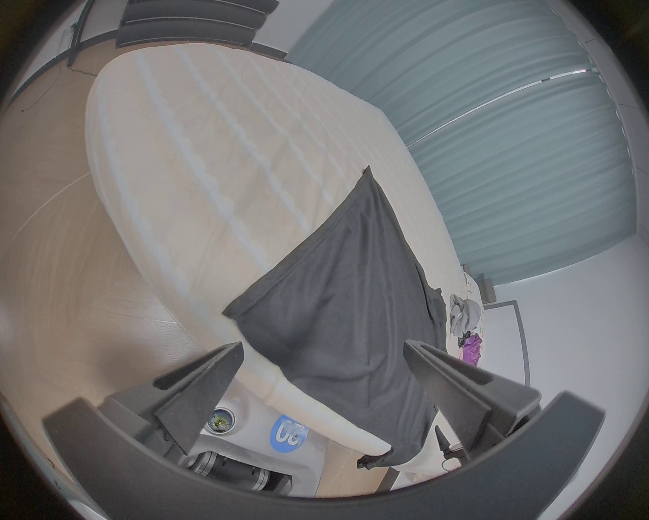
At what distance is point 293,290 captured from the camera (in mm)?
182

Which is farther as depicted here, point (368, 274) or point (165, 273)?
point (368, 274)

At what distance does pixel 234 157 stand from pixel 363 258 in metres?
0.227

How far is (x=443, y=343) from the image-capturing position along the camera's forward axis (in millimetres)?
470

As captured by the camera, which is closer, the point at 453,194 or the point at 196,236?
the point at 196,236

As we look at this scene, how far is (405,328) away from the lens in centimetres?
32.0

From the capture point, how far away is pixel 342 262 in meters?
0.238

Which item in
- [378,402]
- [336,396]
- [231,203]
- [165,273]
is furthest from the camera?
[378,402]

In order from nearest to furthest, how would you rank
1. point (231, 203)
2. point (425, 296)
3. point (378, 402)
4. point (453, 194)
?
point (231, 203)
point (378, 402)
point (425, 296)
point (453, 194)

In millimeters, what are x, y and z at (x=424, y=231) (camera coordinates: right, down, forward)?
(386, -111, 615)

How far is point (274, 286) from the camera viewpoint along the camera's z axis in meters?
0.170

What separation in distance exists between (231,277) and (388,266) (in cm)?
27.3

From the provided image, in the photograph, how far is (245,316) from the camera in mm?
146

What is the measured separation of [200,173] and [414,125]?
1671mm

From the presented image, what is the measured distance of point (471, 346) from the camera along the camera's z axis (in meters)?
0.638

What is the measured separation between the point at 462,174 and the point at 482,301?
4.077 ft

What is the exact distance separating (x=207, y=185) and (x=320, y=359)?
21.9 cm

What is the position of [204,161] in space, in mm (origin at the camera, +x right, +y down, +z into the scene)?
(-125, -103, 146)

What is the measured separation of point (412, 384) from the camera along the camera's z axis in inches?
11.81

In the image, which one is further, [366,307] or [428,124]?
[428,124]

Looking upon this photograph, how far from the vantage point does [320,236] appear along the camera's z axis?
224 millimetres

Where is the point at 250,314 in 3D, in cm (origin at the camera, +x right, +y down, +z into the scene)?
(-6.7, 5.0, 14.9)

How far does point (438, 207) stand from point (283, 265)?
1736mm
